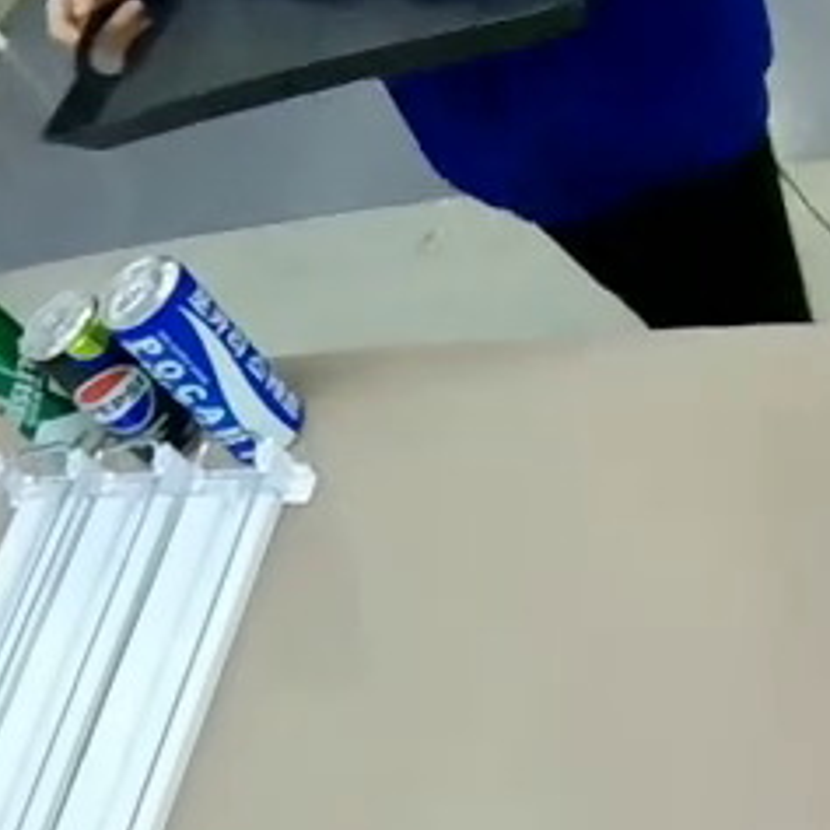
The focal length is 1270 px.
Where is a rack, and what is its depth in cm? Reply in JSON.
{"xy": [47, 761], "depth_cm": 70.2}
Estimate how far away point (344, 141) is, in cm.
243.4
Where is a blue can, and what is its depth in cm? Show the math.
Position in the image: (176, 334)
Edge pixels: (121, 273), (284, 443)
Size in pixels = sqrt((284 - 121)^2 + (443 - 273)^2) = 236 px
Actual size: about 13.2 cm
Distance from the camera = focal length * actual size / size in pixels = 1270 * 13.2 / 236 = 71.0 cm
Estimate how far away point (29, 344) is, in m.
0.72
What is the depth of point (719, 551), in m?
0.54
